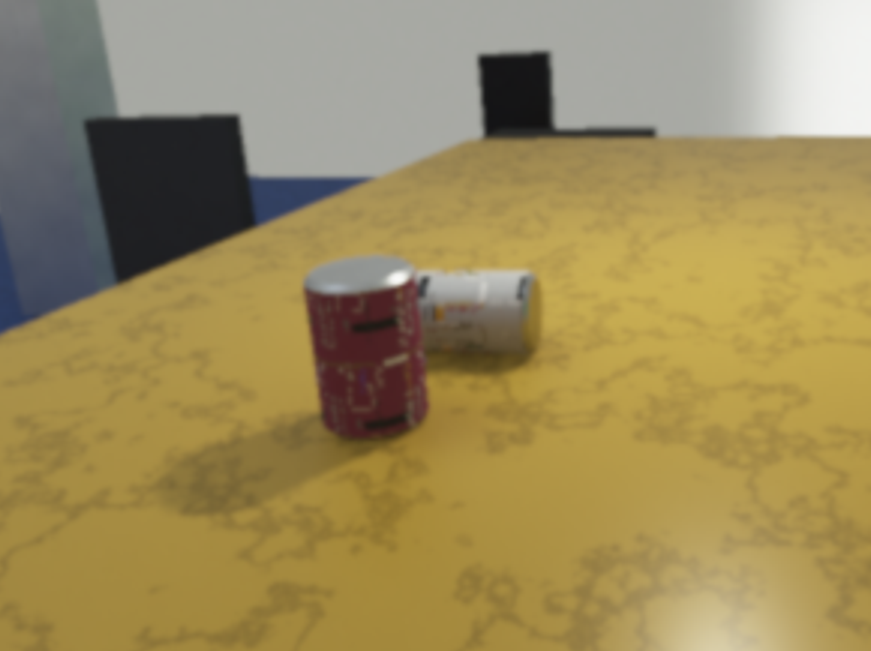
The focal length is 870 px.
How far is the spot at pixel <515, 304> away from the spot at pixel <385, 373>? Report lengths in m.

roughly 0.143 meters

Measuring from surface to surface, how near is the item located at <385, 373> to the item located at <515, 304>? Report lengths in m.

roughly 0.060 meters

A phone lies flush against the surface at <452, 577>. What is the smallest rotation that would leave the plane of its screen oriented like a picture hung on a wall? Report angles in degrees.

roughly 90°

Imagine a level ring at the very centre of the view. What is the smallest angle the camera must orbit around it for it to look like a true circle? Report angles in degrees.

roughly 70°

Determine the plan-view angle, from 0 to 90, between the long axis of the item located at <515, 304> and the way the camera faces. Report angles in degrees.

roughly 70°

